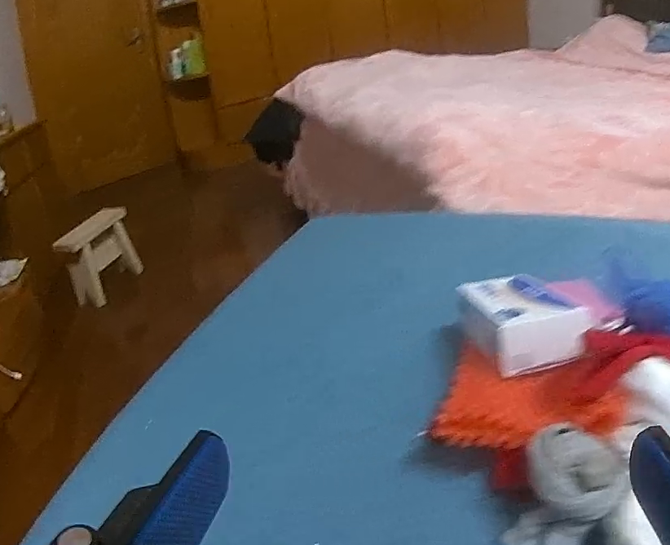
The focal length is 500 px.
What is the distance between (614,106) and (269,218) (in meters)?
1.518

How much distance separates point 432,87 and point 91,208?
2.504 metres

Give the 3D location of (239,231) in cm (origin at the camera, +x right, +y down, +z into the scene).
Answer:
(-40.7, -17.2, 208.3)

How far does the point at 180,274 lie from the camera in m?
1.820

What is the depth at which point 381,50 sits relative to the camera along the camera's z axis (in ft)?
9.945

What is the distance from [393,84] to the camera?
1.288 meters

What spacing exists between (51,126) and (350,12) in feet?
7.280

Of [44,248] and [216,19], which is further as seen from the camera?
[216,19]

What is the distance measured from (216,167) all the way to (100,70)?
3.864ft

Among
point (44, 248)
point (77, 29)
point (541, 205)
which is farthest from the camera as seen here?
point (77, 29)

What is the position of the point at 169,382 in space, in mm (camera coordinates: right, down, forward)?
(-141, 89, 395)

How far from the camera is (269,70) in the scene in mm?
2892

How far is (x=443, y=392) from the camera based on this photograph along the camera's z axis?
1.076 feet

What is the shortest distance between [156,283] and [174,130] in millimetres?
1889

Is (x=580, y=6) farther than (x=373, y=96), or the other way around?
(x=580, y=6)

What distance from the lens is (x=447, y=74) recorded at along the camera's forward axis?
152.4 centimetres

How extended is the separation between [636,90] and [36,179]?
7.015 ft

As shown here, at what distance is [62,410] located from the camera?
3.912ft

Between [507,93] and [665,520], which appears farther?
[507,93]

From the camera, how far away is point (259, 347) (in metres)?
0.418

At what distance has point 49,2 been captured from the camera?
8.900 feet

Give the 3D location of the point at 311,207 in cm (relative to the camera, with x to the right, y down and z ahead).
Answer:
(-7.8, -21.0, 162.8)

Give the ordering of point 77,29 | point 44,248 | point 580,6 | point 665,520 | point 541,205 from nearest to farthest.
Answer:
point 665,520, point 541,205, point 44,248, point 580,6, point 77,29
